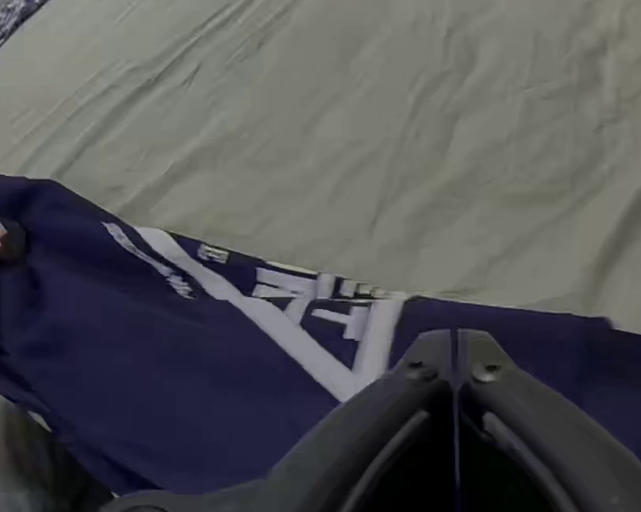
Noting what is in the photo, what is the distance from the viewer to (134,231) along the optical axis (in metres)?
0.341

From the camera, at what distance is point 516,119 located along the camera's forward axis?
304 millimetres

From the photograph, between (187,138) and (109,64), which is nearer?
(187,138)

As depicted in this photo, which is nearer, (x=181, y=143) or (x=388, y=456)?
(x=388, y=456)

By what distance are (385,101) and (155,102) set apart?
250 mm

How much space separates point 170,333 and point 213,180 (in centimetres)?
14.4

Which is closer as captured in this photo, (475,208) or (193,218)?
(475,208)

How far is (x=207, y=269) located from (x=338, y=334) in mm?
106

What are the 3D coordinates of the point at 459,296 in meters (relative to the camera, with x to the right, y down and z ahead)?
(0.079, 0.025, 0.255)

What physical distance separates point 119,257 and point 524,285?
11.08 inches

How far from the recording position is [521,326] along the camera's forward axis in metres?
0.228

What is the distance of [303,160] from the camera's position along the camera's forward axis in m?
0.343

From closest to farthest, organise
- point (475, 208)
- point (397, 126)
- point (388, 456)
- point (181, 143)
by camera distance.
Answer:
point (388, 456) < point (475, 208) < point (397, 126) < point (181, 143)

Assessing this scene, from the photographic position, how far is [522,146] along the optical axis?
11.45 inches

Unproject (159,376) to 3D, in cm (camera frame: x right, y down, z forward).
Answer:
(-9.2, 6.9, 24.6)

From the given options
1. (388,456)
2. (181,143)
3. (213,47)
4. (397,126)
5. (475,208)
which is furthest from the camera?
(213,47)

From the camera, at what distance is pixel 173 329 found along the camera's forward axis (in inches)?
10.28

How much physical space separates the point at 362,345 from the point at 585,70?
28.9 centimetres

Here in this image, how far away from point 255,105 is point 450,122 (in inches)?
7.00

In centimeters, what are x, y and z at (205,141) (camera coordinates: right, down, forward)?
(-10.4, -9.4, 38.7)

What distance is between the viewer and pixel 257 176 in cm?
34.8

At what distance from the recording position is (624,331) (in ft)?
0.676

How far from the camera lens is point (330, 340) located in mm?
260
